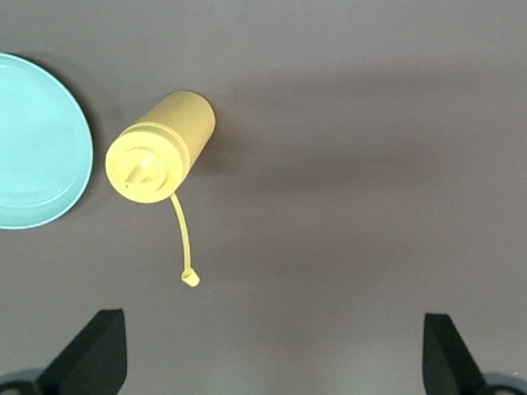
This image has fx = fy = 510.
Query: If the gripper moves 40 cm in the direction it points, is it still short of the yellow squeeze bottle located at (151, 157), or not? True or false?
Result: False
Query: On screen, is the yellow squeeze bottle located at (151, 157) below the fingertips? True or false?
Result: False.
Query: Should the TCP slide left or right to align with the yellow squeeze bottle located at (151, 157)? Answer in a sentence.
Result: To reach the yellow squeeze bottle located at (151, 157), the hand has to go left.
